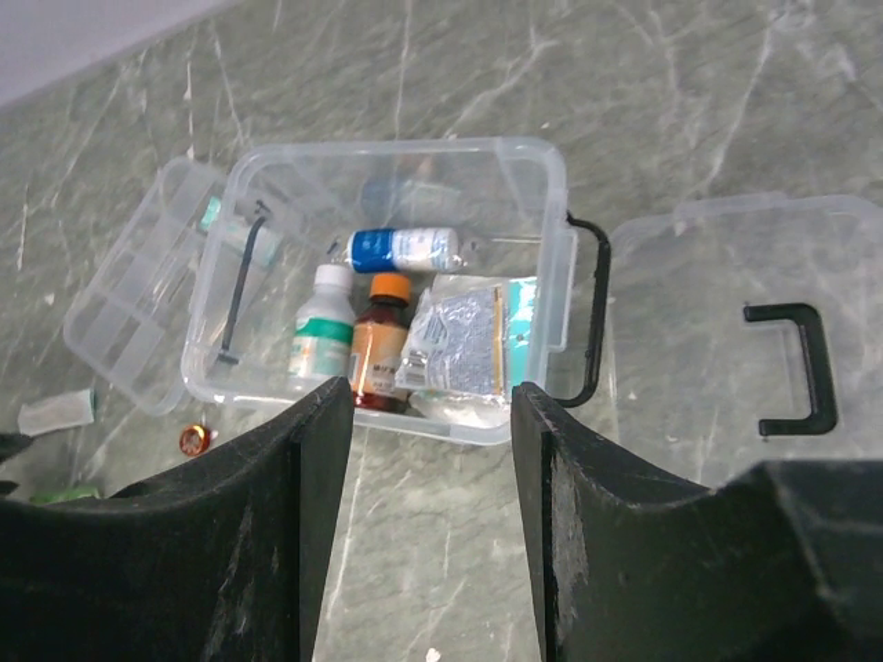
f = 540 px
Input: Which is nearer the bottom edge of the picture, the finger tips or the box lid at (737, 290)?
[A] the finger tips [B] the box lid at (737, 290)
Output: A
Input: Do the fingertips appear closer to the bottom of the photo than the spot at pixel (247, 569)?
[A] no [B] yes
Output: A
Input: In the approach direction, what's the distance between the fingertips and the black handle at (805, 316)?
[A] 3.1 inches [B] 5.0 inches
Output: B
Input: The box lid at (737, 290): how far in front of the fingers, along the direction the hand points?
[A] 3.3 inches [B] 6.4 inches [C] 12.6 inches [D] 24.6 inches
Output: B
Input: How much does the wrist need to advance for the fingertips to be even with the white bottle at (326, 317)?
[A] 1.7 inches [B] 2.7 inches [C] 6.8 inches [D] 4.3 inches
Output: C
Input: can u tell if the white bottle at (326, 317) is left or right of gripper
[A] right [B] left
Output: B
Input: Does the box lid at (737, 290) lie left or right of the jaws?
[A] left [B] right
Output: B
